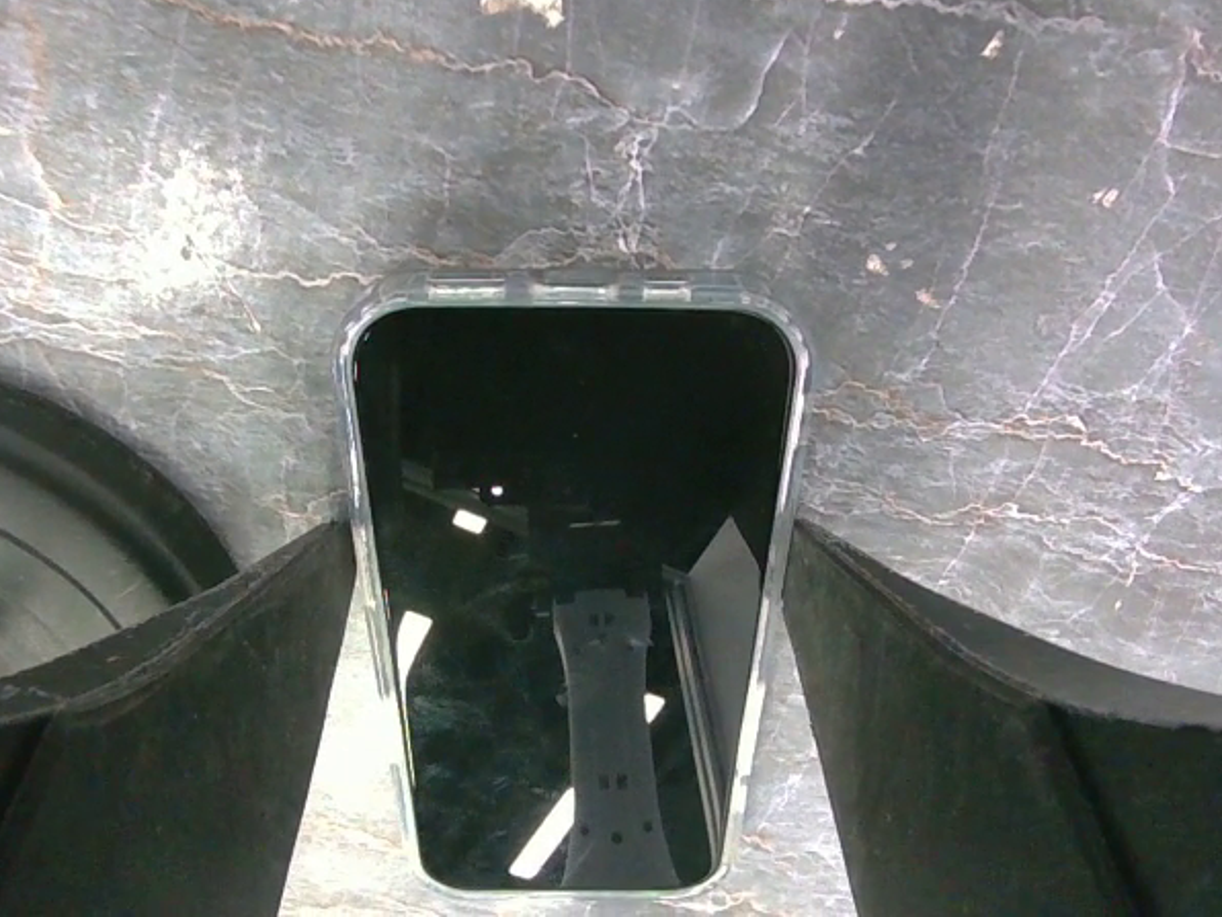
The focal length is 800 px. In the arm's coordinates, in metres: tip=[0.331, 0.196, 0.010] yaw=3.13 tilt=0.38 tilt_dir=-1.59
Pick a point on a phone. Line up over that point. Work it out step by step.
Phone: pixel (575, 444)
Going straight down, the gripper lands at: (564, 538)
Offset right in the picture ≈ 0.002 m
Offset up in the picture ≈ 0.021 m
Picture right, in the arm's axes = (cos(yaw), sin(yaw)) = (cos(3.13), sin(3.13)) = (-1.000, 0.012)
Picture up, in the arm's axes = (-sin(yaw), cos(yaw)) = (-0.012, -1.000)
Move = offset right * picture right + offset up * picture up = 0.002 * (-1.000, 0.012) + 0.021 * (-0.012, -1.000) = (-0.002, -0.021) m
Target = tip + move = (0.331, 0.196) + (-0.002, -0.021) = (0.329, 0.175) m
Length of the move = sqrt((-0.002)^2 + (-0.021)^2) = 0.021 m
Lined up to begin with (within 0.02 m)? 0.021 >= 0.02, so no
